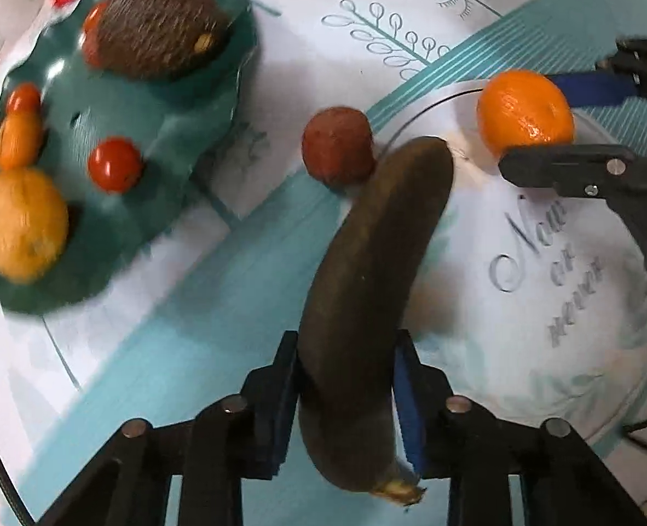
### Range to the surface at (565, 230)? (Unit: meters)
0.134

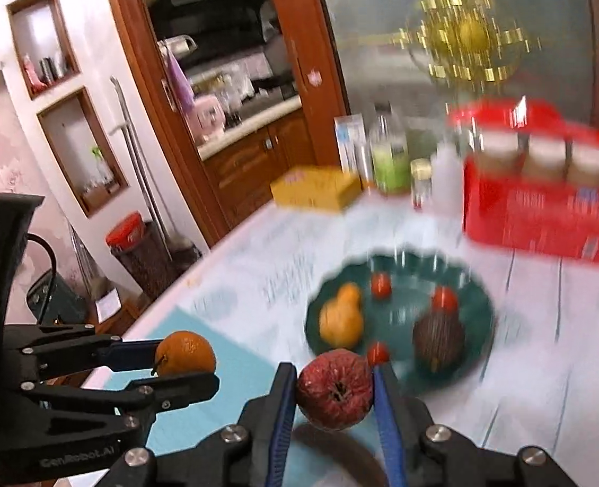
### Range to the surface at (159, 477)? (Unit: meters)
0.059

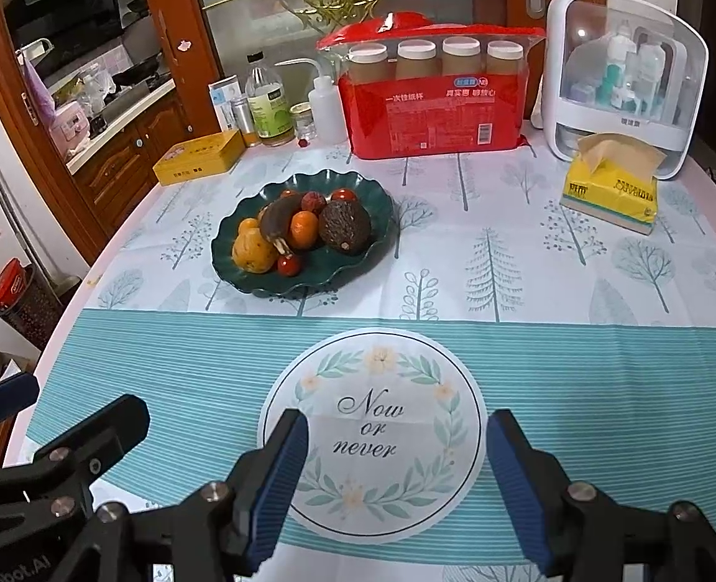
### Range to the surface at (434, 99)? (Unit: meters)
0.496

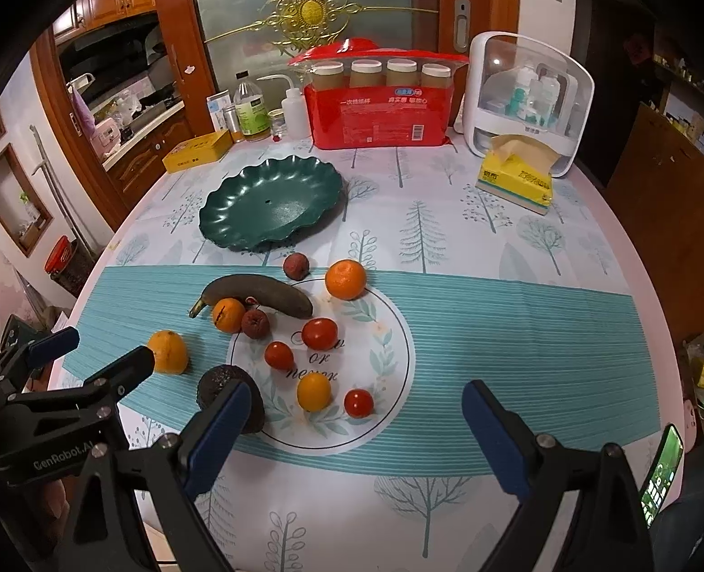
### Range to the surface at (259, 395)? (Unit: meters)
0.225

